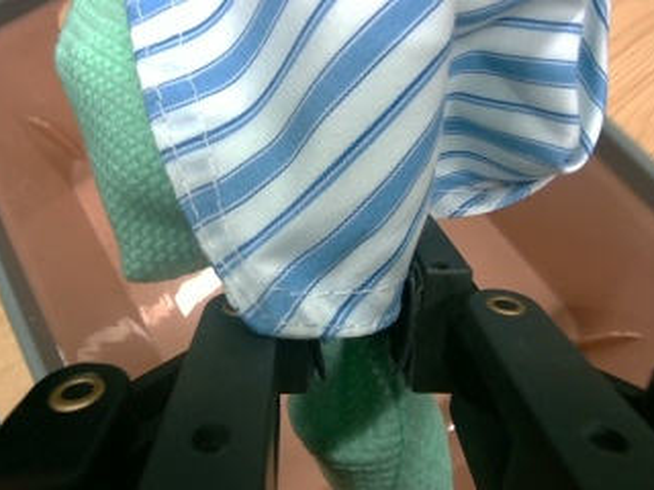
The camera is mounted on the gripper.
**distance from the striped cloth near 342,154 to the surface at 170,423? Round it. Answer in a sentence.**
The direct distance between the striped cloth near 342,154 and the surface at 170,423 works out to 4 cm.

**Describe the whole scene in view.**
A black gripper holds bunched fabric, with a blue-and-white striped piece in front and textured green material behind and below it. Underneath is a shiny, brownish-pink tray or box with a grey rim. Parts of a light wood-look surface show around its edges.

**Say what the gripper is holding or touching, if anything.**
Striped and green fabric

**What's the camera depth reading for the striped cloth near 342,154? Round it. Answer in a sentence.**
Measured from the camera, the striped cloth near 342,154 is 6 cm away.

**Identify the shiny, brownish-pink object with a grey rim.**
It looks like a tray or shallow box.

